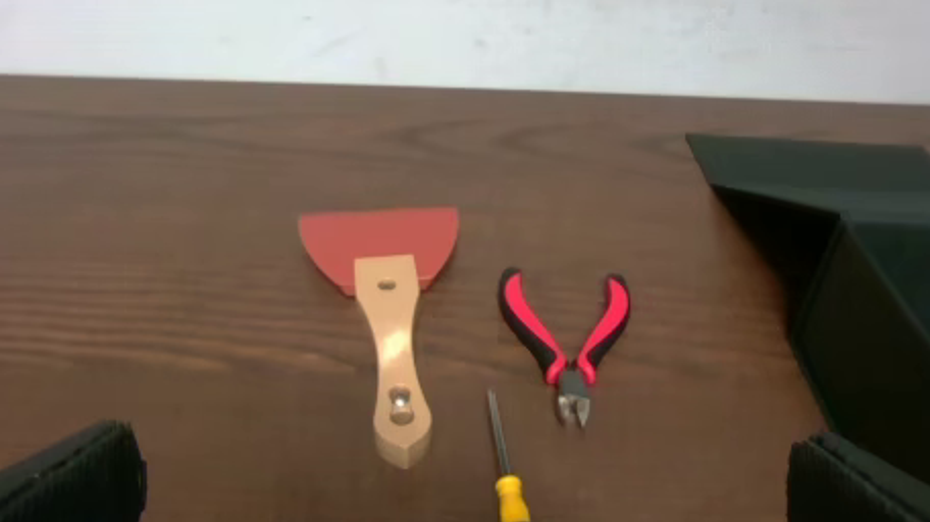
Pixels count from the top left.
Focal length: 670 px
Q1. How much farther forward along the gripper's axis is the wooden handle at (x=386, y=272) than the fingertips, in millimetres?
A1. 248 millimetres

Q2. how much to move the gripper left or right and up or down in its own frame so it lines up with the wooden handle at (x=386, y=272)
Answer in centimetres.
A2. 5 centimetres left and 11 centimetres down

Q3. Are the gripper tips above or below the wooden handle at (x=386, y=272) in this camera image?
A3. below

